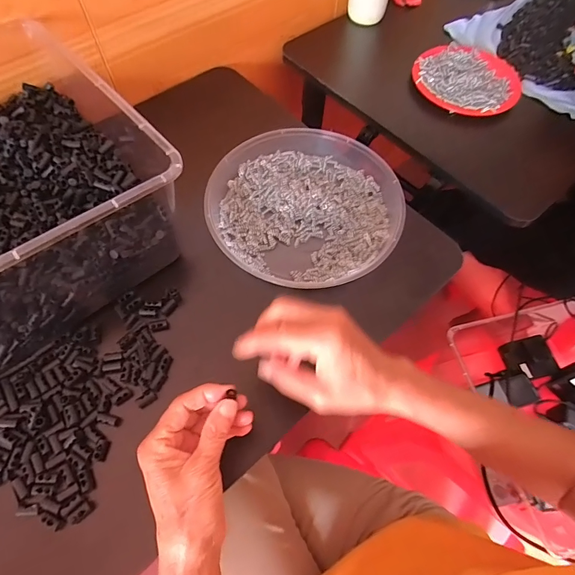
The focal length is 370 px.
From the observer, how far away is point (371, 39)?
2.312 feet

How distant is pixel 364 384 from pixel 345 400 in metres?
0.02

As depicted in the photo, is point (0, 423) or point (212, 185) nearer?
point (0, 423)

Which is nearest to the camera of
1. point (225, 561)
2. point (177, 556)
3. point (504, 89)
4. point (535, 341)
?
point (177, 556)

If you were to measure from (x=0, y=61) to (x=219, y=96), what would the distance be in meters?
0.29

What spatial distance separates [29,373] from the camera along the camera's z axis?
1.201 feet

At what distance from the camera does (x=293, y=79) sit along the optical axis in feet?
2.21

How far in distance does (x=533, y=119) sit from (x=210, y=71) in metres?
0.52

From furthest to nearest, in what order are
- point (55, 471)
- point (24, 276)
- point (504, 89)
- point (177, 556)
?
point (504, 89) > point (24, 276) > point (55, 471) > point (177, 556)

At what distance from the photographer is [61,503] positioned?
31.8cm

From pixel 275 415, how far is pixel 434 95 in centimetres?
52.5

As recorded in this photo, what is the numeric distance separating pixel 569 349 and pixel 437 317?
0.52 metres

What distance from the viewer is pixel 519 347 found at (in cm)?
66.8

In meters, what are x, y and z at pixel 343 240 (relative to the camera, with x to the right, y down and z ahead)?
(0.068, -0.057, 0.452)

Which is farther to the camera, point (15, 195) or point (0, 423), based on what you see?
point (15, 195)

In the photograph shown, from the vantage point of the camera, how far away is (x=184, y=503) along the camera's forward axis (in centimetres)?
25.3

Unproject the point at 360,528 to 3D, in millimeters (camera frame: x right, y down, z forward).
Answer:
(91, 300, 462)

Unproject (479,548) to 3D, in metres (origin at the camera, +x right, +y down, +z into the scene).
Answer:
(0.173, 0.235, 0.336)

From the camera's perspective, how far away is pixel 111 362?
376mm

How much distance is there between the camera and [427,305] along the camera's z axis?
1.18 metres

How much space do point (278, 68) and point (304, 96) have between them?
0.07 m

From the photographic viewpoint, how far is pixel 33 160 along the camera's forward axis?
390 millimetres

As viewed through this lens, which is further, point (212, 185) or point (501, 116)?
point (501, 116)
